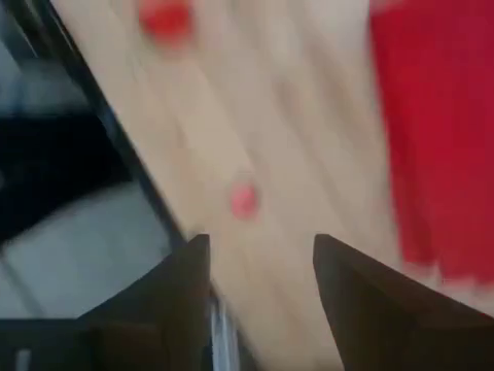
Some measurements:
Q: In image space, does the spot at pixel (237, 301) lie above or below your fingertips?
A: below
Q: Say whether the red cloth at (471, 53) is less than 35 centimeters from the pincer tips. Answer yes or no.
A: yes
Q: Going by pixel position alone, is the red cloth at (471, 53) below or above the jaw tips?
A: above
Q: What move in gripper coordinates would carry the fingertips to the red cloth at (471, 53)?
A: right: 13.4 centimeters, up: 6.2 centimeters, forward: 12.3 centimeters
